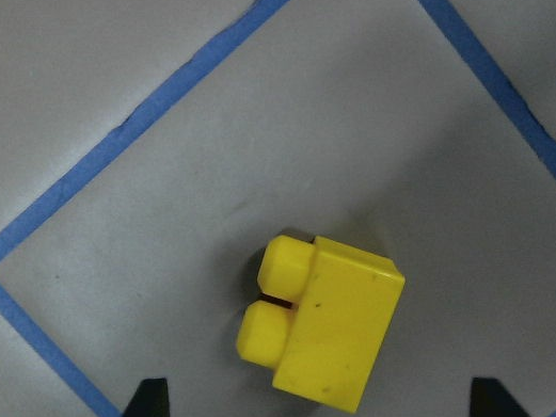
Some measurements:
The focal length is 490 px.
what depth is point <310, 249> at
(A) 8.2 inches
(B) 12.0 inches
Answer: A
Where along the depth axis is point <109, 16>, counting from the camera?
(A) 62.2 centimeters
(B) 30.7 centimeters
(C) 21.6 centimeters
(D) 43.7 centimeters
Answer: C
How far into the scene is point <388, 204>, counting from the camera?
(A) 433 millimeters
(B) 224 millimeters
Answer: B
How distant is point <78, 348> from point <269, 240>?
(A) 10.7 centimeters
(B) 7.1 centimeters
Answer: A
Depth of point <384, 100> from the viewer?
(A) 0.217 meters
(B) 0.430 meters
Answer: A
